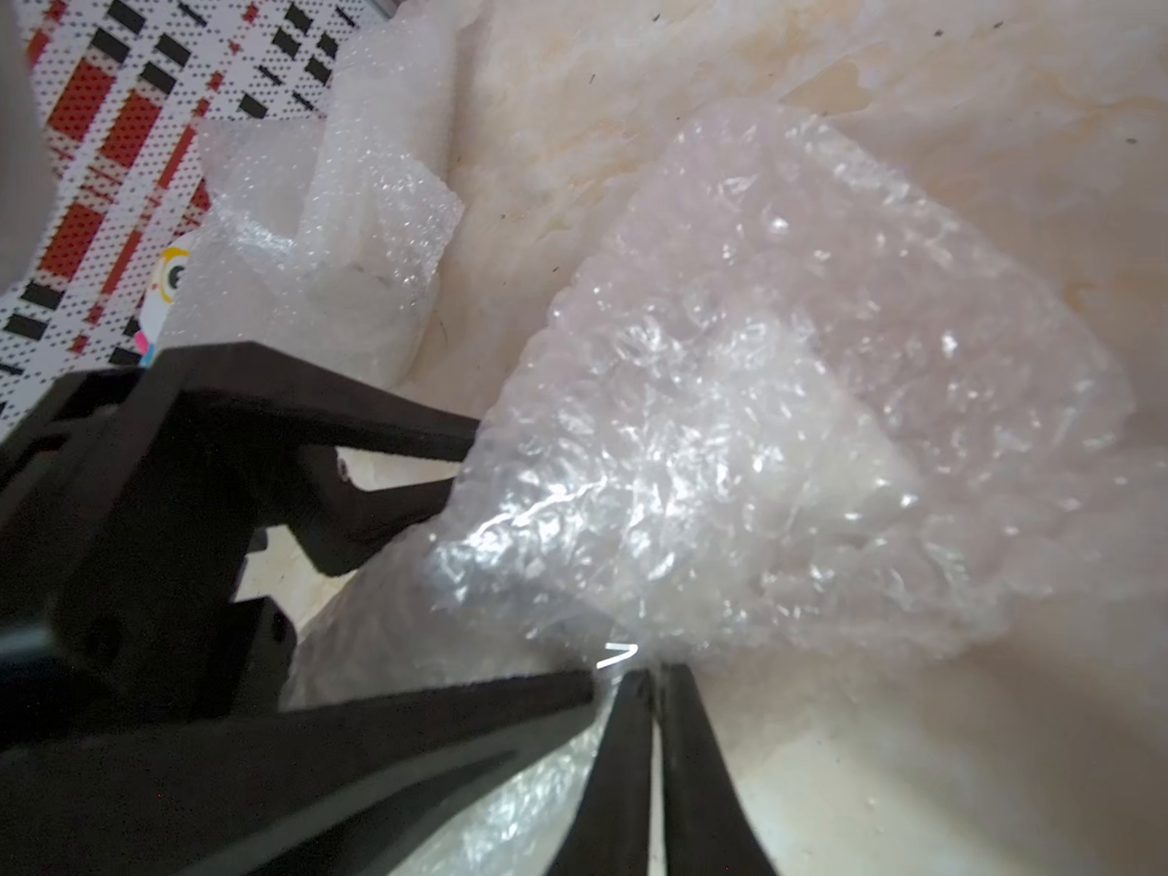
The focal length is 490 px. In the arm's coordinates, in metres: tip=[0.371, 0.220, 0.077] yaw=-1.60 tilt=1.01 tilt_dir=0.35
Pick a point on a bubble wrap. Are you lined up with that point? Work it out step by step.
Bubble wrap: pixel (328, 229)
Where the gripper would land, going straight down: (767, 700)
Error right in the picture ≈ -0.227 m
Error up in the picture ≈ 0.231 m
Picture right, in the arm's axes = (cos(yaw), sin(yaw)) = (cos(-1.60), sin(-1.60)) = (-0.029, -1.000)
Picture up, in the arm's axes = (-sin(yaw), cos(yaw)) = (1.000, -0.029)
Move = error right × picture right + error up × picture up = -0.227 × (-0.029, -1.000) + 0.231 × (1.000, -0.029) = (0.238, 0.220) m
Goal = tip + move = (0.371, 0.220) + (0.238, 0.220) = (0.609, 0.440) m
Distance to move = √(0.238² + 0.220²) = 0.324 m
Lined up (within 0.02 m)? 0.324 ≥ 0.02, so no
